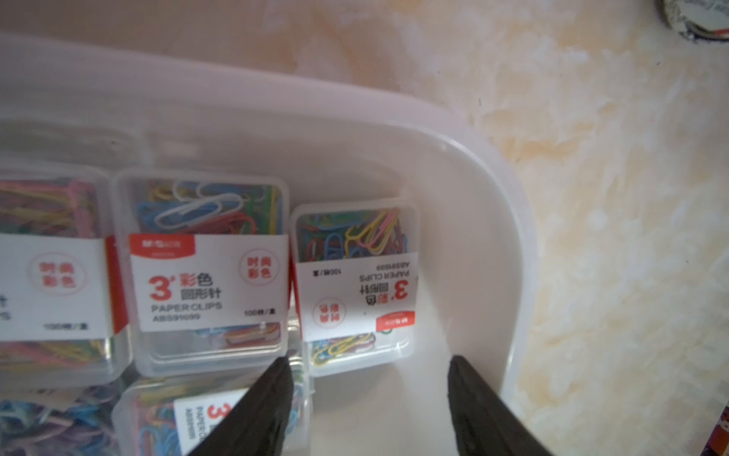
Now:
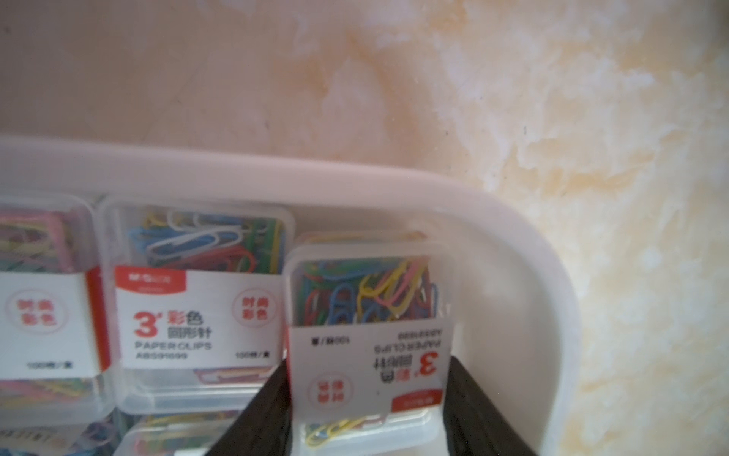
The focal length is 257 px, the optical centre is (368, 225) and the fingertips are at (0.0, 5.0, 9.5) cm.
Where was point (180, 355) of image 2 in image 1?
[194, 316]
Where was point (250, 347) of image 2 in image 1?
[257, 305]
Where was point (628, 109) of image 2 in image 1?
[568, 83]
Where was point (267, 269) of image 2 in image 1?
[267, 231]
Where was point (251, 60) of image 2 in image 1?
[224, 35]
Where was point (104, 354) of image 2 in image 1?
[118, 317]
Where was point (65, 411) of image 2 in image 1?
[75, 375]
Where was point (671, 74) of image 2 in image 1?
[603, 52]
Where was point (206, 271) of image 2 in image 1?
[213, 235]
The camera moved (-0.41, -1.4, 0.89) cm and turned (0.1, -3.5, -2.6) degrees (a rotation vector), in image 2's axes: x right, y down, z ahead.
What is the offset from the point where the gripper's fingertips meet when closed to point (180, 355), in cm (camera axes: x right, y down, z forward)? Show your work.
In image 1: (194, 316)
Lens distortion: small
With the camera's turn undone = (194, 316) rotated by (-0.1, 3.5, 2.6) degrees = (212, 306)
Parallax in y = 306 - 355 = -49 px
Pixels from centre = 306 - 225 = 81 px
Depth = (focal length × move down - pixels from centre × move ahead) / parallax = (257 × (-1.4) - 81 × 0.89) / (-49) = (-359.8 - 72.09) / (-49) = -431.89 / (-49) = 8.8 cm
Right of the camera ≈ -6.5 cm
Down from the camera ≈ 4.2 cm
Offset = (right, down, depth) - fingertips = (-6.5, 4.2, 8.8) - (0.0, 5.0, 9.5) = (-6.5, -0.8, -0.7) cm
Between the fingers? no
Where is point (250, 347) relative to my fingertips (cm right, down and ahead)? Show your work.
In image 1: (257, 305)
Lens distortion: small
With the camera's turn undone = (257, 305) rotated by (-0.1, 3.5, 2.6) degrees = (272, 299)
Parallax in y = 299 - 347 = -48 px
Pixels from centre = 299 - 225 = 74 px
Depth = (focal length × move down - pixels from centre × move ahead) / parallax = (257 × (-1.4) - 74 × 0.89) / (-48) = (-359.8 - 65.86) / (-48) = -425.66 / (-48) = 8.9 cm
Right of the camera ≈ -4.1 cm
Down from the camera ≈ 4.0 cm
Offset = (right, down, depth) - fingertips = (-4.1, 4.0, 8.9) - (0.0, 5.0, 9.5) = (-4.1, -1.0, -0.6) cm
Between the fingers? maybe
